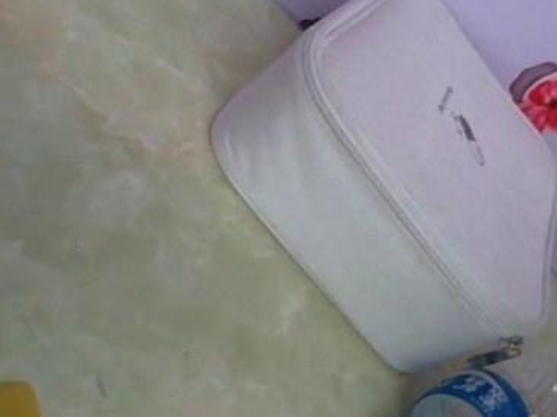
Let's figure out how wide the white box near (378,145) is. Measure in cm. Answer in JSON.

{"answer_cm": 21.0}

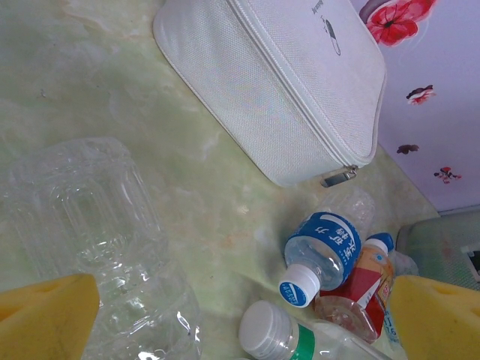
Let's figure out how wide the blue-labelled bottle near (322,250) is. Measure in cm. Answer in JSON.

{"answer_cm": 5.9}

